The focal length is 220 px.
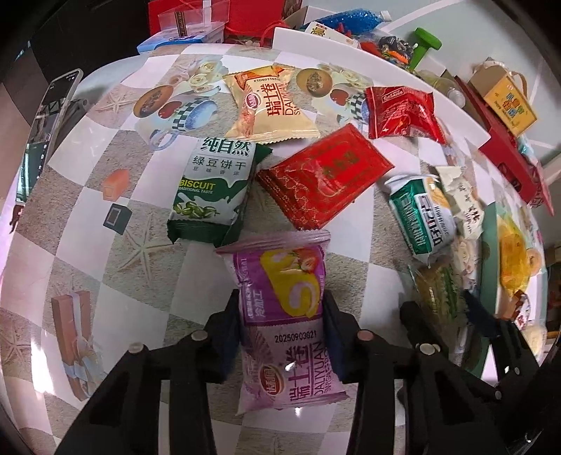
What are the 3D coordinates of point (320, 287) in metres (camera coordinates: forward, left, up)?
(0.099, -0.019, -0.022)

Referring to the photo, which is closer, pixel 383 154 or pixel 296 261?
pixel 296 261

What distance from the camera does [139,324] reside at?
113 mm

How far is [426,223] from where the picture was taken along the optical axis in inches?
5.38

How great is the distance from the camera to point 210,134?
15.8 centimetres

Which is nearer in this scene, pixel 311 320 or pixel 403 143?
pixel 311 320

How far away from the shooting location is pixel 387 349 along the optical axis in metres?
0.067

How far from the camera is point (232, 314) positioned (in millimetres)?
93

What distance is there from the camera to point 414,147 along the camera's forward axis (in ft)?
0.630

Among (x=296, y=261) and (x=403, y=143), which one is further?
(x=403, y=143)

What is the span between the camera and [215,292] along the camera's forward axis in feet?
0.415

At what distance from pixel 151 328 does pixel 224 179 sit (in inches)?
4.17

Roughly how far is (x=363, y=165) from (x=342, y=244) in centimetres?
7.2

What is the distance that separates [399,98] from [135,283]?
26.8 cm

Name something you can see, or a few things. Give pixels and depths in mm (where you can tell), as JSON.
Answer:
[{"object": "red flat packet", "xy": [323, 175], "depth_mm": 149}, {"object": "green biscuit packet", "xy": [214, 189], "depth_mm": 118}, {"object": "purple roll-cake packet", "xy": [284, 308], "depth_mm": 93}, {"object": "bench", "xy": [327, 433]}]

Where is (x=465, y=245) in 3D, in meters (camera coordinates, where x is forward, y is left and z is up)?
(0.170, -0.202, -0.005)

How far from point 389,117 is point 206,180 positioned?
0.173 meters

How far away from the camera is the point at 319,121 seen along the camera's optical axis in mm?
178
